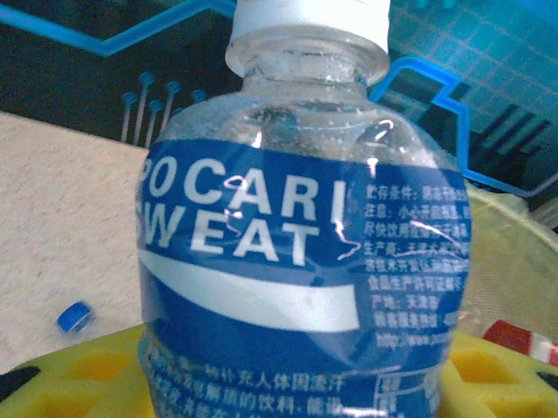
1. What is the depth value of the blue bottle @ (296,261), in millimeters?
51
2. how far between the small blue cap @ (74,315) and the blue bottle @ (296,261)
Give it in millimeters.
348
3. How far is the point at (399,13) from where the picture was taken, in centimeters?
43.8
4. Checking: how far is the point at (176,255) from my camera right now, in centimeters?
5.3
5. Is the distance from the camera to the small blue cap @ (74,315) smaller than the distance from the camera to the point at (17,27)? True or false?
True
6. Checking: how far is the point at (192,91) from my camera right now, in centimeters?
49.3
